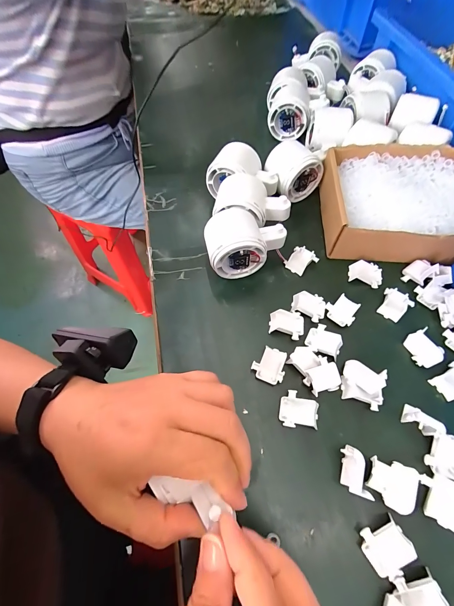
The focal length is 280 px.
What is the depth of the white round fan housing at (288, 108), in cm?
42.6
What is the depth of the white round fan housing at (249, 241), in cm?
29.2
